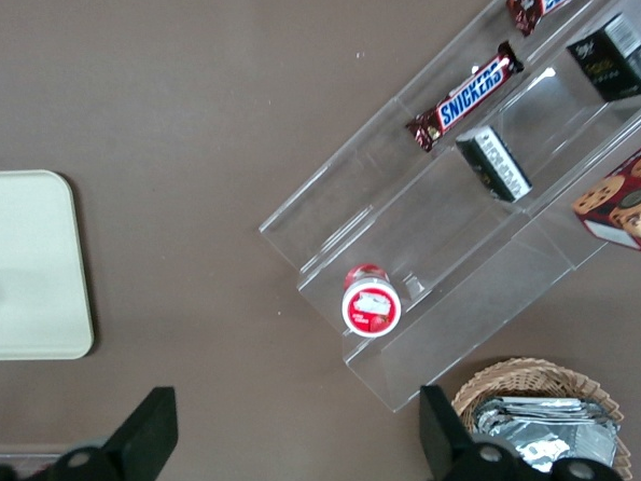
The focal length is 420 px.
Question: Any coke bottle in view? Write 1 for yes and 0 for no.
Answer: 0

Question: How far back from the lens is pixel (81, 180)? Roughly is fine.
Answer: Close to 0.55 m.

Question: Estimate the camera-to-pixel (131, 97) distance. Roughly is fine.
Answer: Around 0.53 m.

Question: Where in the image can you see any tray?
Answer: (25, 269)

